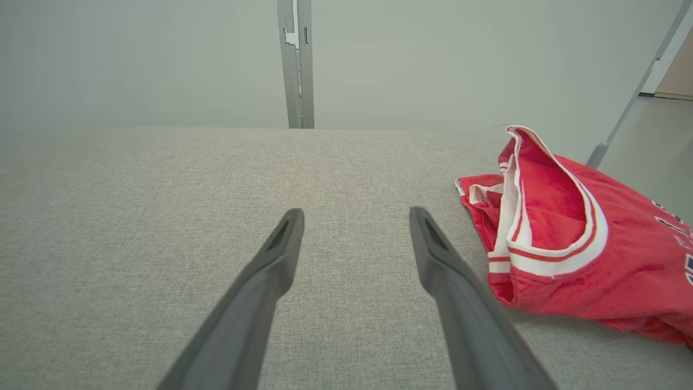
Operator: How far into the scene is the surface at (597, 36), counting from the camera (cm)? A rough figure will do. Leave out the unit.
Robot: 65
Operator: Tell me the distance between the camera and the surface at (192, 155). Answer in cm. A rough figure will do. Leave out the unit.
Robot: 35
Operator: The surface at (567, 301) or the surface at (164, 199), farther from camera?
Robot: surface at (164, 199)
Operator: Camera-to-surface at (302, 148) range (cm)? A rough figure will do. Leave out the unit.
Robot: 39
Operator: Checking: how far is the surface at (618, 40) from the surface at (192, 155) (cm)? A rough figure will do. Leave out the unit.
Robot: 105
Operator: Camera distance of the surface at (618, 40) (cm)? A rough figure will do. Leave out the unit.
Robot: 66
